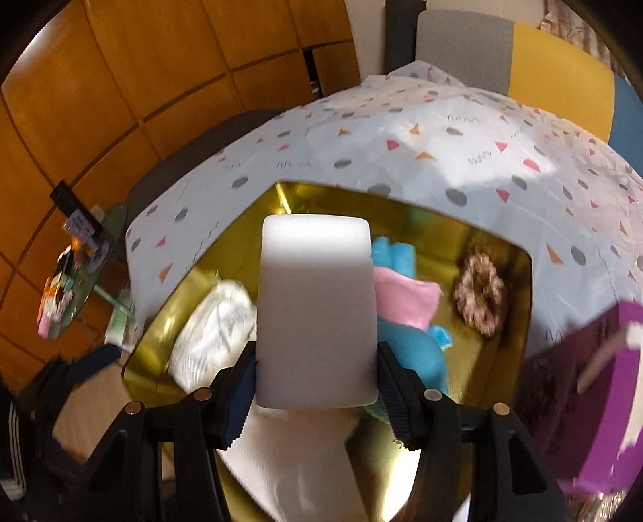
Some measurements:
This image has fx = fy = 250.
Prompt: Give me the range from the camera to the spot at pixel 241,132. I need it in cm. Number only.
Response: 56.7

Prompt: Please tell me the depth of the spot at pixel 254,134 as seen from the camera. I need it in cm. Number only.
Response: 52.8

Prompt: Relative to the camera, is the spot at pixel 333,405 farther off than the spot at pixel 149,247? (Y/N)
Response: N

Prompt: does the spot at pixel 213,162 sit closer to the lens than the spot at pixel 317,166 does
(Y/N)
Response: N

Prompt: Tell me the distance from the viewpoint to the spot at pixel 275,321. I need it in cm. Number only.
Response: 11.1

